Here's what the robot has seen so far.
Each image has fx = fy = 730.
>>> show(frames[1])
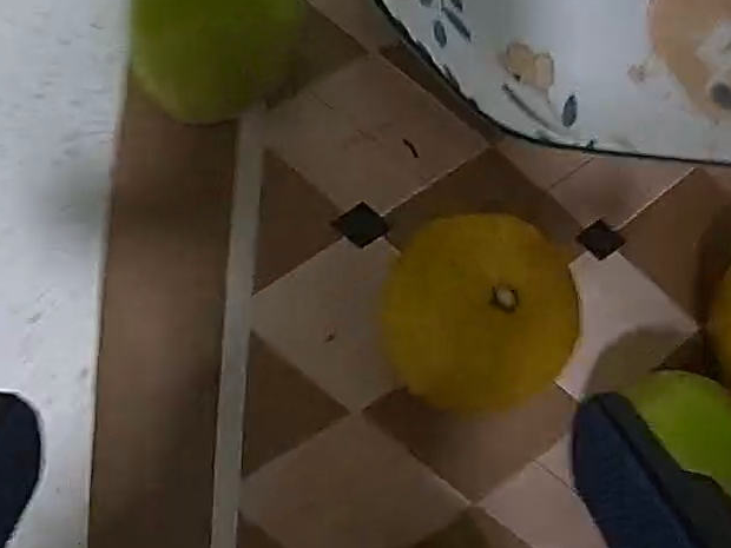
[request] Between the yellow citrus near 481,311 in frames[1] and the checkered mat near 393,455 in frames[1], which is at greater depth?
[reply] the checkered mat
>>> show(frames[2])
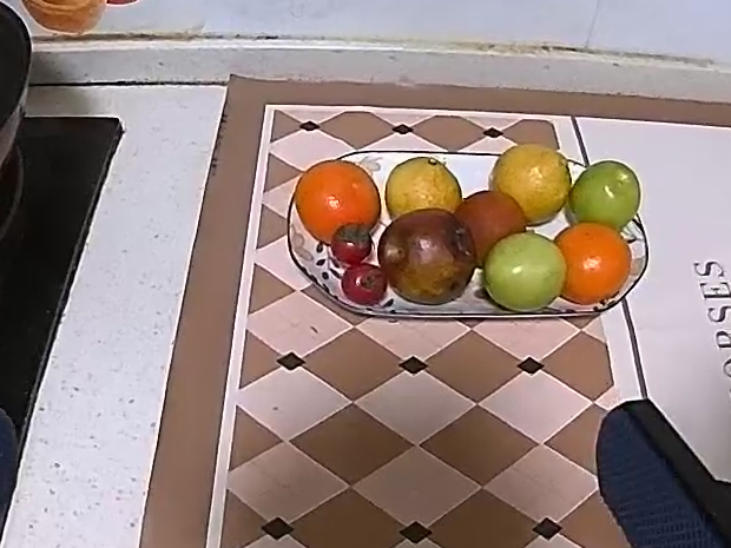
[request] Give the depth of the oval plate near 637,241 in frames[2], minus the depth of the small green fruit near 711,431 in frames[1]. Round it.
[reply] 34 centimetres
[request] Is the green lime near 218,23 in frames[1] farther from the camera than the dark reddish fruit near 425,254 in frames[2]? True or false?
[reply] false
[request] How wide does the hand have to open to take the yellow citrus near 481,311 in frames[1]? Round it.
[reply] 6 centimetres
